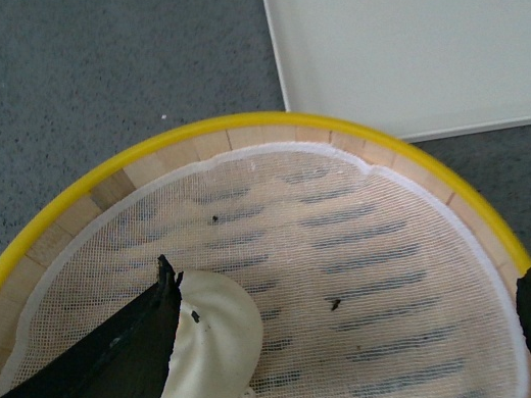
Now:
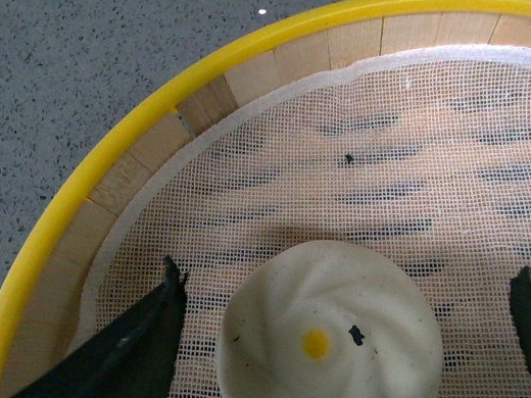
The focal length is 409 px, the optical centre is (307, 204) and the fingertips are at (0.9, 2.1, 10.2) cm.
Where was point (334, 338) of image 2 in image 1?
[186, 321]
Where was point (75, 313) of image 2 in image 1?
[12, 339]
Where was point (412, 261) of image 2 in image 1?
[255, 282]
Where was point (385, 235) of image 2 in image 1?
[238, 267]
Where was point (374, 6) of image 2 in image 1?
[218, 124]
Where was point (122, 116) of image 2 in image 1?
[50, 199]
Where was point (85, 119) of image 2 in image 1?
[19, 203]
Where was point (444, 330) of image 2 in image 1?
[274, 324]
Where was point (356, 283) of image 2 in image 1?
[205, 291]
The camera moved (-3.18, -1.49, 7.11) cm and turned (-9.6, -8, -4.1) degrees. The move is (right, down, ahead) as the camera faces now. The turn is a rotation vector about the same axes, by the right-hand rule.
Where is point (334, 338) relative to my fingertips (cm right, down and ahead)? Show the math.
In image 1: (186, 321)
Lens distortion: small
Corrected for the turn = (186, 321) rotated by (9.6, 8, 4.1) degrees = (244, 241)
Parallax in y = 241 - 338 = -97 px
Pixels from centre = 241 - 204 = 37 px
Depth = (focal length · move down - pixels from centre · move ahead) / parallax = (409 · (-1.49) - 37 · 7.11) / (-97) = (-609.41 - 263.07) / (-97) = -872.48 / (-97) = 9.0 cm
Right of the camera = (x - centre x) · depth / focal length = (334 - 307) · 9.0 / 409 = 0.6 cm
Down from the camera = (y - centre y) · depth / focal length = (338 - 204) · 9.0 / 409 = 2.9 cm
Offset = (right, down, depth) - fingertips = (0.6, 2.9, 9.0) - (0.9, 2.1, 10.2) = (-0.3, 0.8, -1.2) cm
Between the fingers? yes
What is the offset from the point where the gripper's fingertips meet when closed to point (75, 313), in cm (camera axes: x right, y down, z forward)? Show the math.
In image 1: (12, 339)
Lens distortion: small
Corrected for the turn = (12, 339) rotated by (9.6, 8, 4.1) degrees = (94, 242)
Parallax in y = 242 - 313 = -71 px
Pixels from centre = 242 - 204 = 38 px
Depth = (focal length · move down - pixels from centre · move ahead) / parallax = (409 · (-1.49) - 38 · 7.11) / (-71) = (-609.41 - 270.18) / (-71) = -879.59 / (-71) = 12.4 cm
Right of the camera = (x - centre x) · depth / focal length = (75 - 307) · 12.4 / 409 = -7.0 cm
Down from the camera = (y - centre y) · depth / focal length = (313 - 204) · 12.4 / 409 = 3.3 cm
Offset = (right, down, depth) - fingertips = (-7.0, 3.3, 12.4) - (0.9, 2.1, 10.2) = (-7.9, 1.2, 2.2) cm
Between the fingers? no
